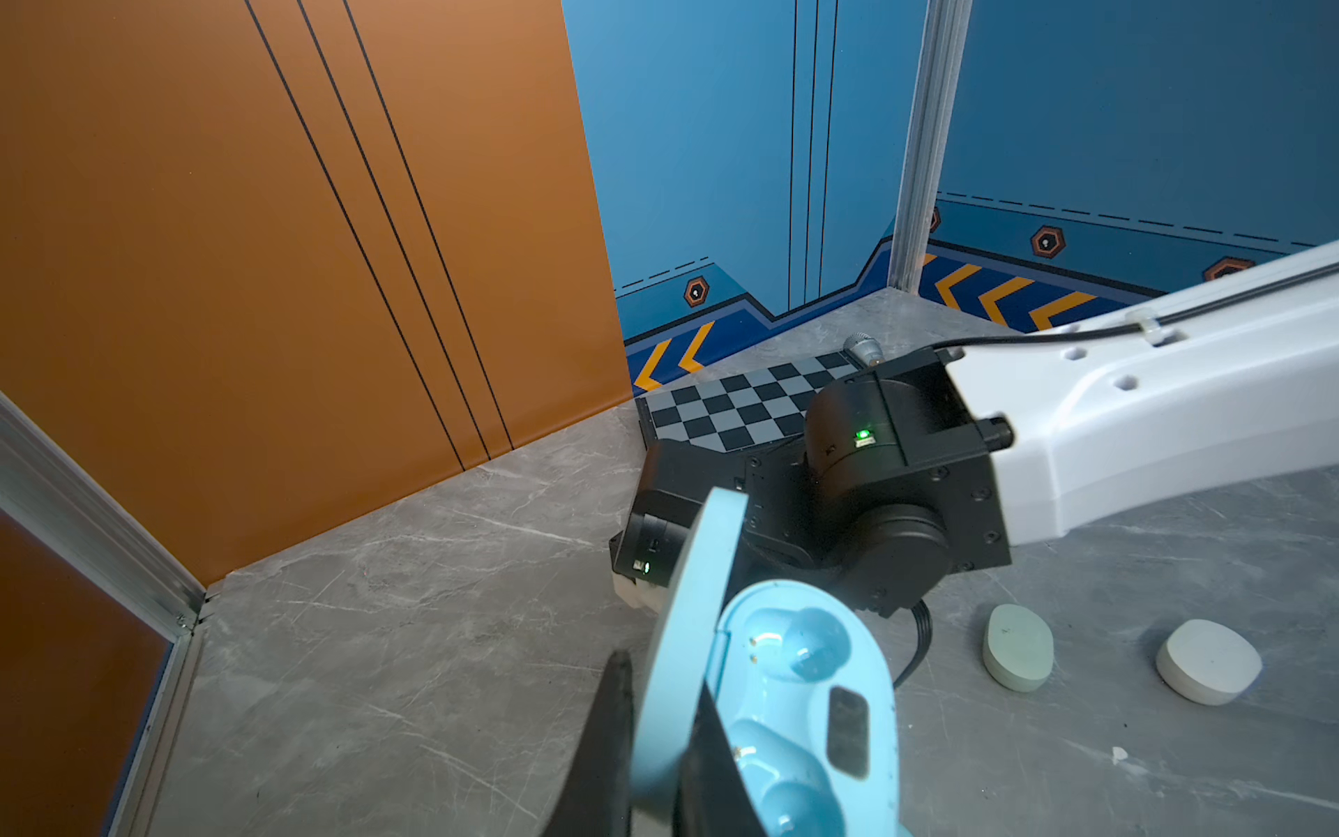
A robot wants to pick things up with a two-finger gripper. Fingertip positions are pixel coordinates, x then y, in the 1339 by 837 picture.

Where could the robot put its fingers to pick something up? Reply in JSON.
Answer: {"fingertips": [[966, 629], [1062, 679]]}

